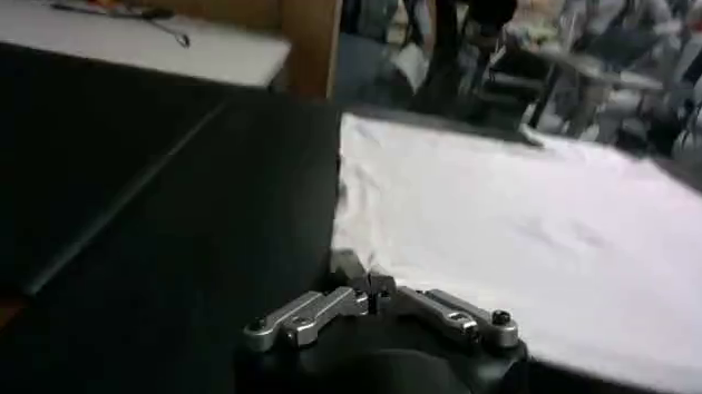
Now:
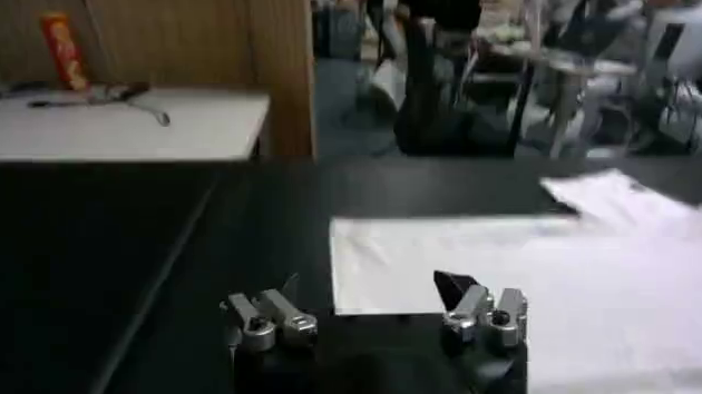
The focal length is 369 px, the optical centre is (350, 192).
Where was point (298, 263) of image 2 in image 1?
[297, 175]
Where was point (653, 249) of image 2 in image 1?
[643, 225]
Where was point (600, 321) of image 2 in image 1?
[579, 269]
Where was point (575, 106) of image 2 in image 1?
[593, 116]
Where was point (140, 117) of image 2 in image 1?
[162, 35]
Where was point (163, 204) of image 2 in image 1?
[173, 106]
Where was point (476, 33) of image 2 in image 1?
[507, 27]
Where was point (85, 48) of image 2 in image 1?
out of view
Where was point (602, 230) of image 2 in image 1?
[597, 203]
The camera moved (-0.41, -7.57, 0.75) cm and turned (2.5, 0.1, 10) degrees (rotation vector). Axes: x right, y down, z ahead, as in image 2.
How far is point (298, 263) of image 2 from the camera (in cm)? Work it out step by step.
Match in image 1: (297, 175)
Lens distortion: small
With the camera's turn undone = (297, 175) rotated by (-2.5, -0.1, -10) degrees = (296, 201)
Parallax in y = 201 - 263 = -62 px
Pixels from centre = 201 - 192 = 9 px
Depth = (focal length * move down - pixels from centre * move ahead) / parallax = (369 * (-7.57) - 9 * 0.75) / (-62) = (-2793.33 - 6.75) / (-62) = -2800.08 / (-62) = 45.2 cm
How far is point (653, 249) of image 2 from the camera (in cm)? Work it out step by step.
Match in image 1: (643, 225)
Lens distortion: small
With the camera's turn undone = (643, 225) rotated by (-2.5, -0.1, -10) degrees = (645, 190)
Parallax in y = 190 - 249 = -59 px
Pixels from centre = 190 - 192 = -2 px
Depth = (focal length * move down - pixels from centre * move ahead) / parallax = (369 * (-7.57) - (-2) * 0.75) / (-59) = (-2793.33 - (-1.5)) / (-59) = -2791.83 / (-59) = 47.3 cm
